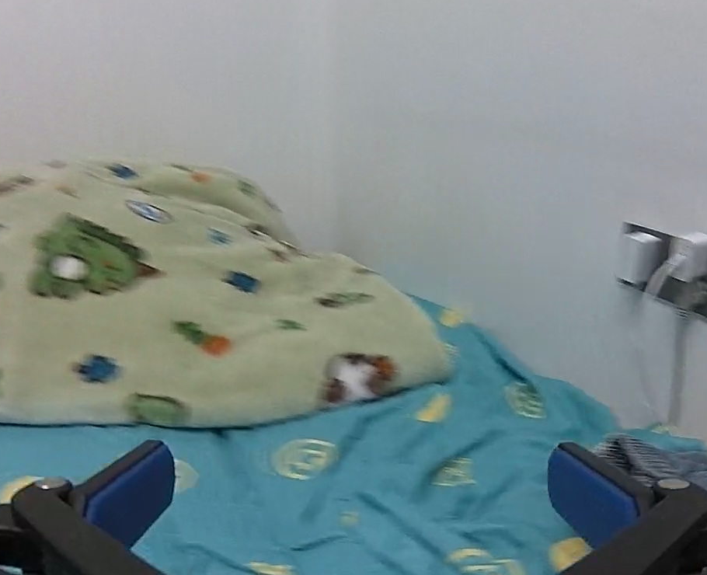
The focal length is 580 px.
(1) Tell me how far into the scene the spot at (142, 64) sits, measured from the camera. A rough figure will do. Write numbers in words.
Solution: One hundred sixteen centimetres
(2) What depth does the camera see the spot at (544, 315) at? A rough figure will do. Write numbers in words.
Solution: Eighty-four centimetres
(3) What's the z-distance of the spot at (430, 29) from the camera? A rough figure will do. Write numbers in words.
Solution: Ninety-eight centimetres
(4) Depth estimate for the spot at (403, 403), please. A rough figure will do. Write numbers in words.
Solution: Seventy-one centimetres
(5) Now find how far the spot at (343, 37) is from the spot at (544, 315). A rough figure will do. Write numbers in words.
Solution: Eighty-three centimetres
